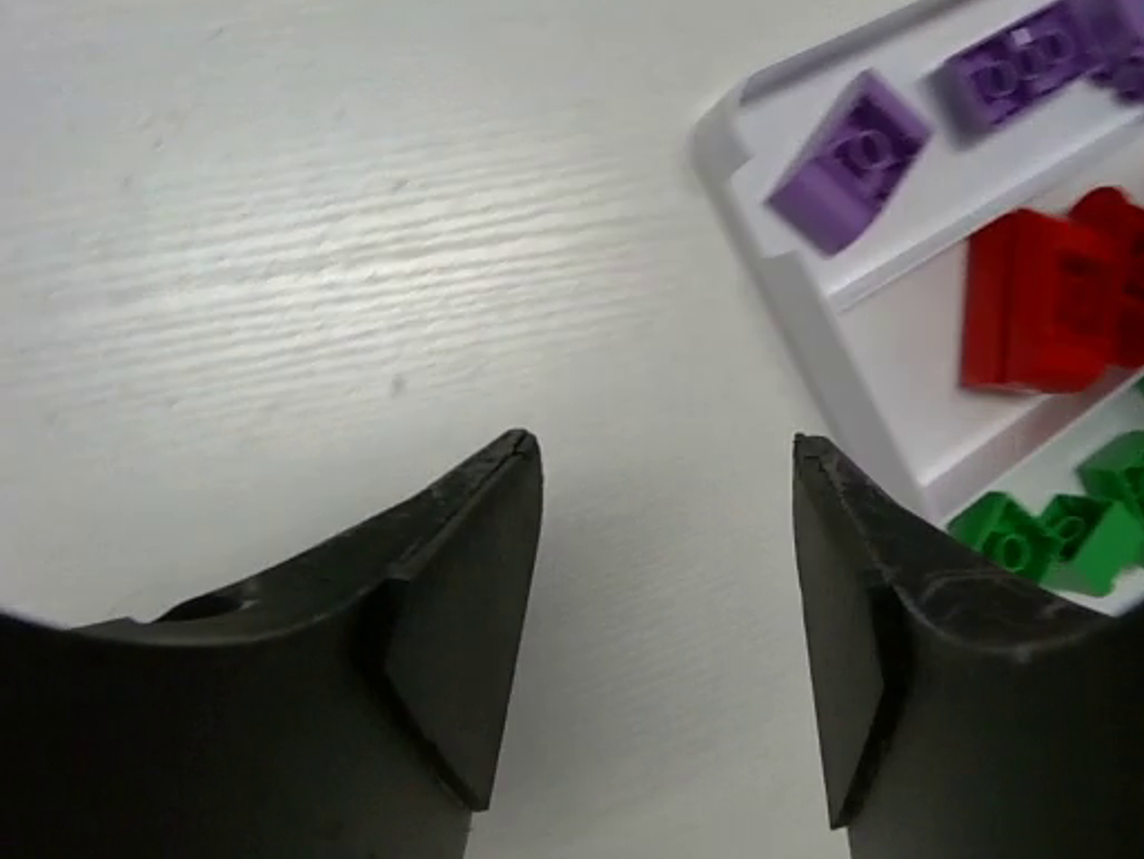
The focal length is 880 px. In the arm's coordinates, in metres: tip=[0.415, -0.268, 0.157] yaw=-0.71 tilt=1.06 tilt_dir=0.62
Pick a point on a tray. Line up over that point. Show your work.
Tray: at (735, 150)
Where the gripper would land: (514, 458)
Gap right in the picture ≈ 0.061 m
Gap up in the picture ≈ 0.097 m
Picture right, in the arm's axes = (cos(yaw), sin(yaw)) = (cos(-0.71), sin(-0.71)) = (0.758, -0.652)
Picture up, in the arm's axes = (-sin(yaw), cos(yaw)) = (0.652, 0.758)
Move = gap right * picture right + gap up * picture up = 0.061 * (0.758, -0.652) + 0.097 * (0.652, 0.758) = (0.109, 0.034) m
Goal = tip + move = (0.415, -0.268) + (0.109, 0.034) = (0.524, -0.234) m
Length of the move = sqrt(0.109^2 + 0.034^2) = 0.114 m
Lined up before moving (within 0.02 m)? 0.114 >= 0.02, so no
